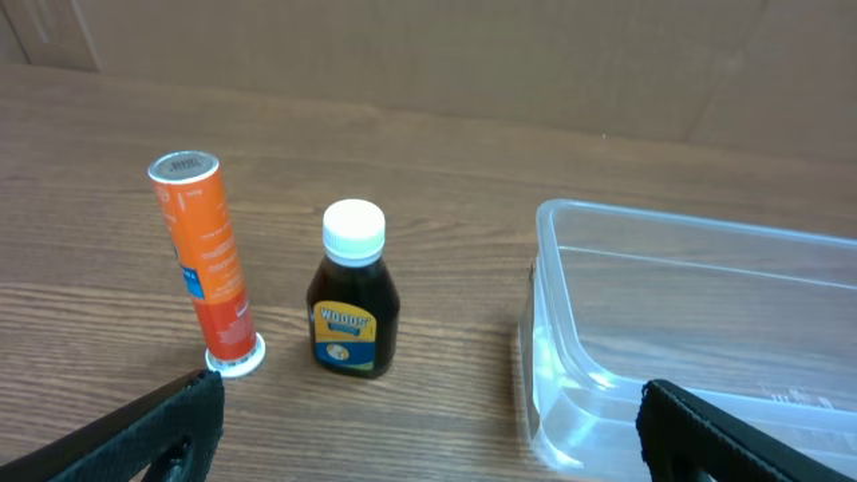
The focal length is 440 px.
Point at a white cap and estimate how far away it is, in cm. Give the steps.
Location: (355, 222)
Endpoints: (354, 200), (354, 267)
Size in the image = 267 − 200 = 67 px
Real size ≈ 3.3 cm
Distance = focal length × real size ÷ size in the image = 440 × 3.3 ÷ 67 = 21.7 cm
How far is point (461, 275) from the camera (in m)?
0.350
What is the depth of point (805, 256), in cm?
24.7
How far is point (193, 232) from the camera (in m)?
0.188
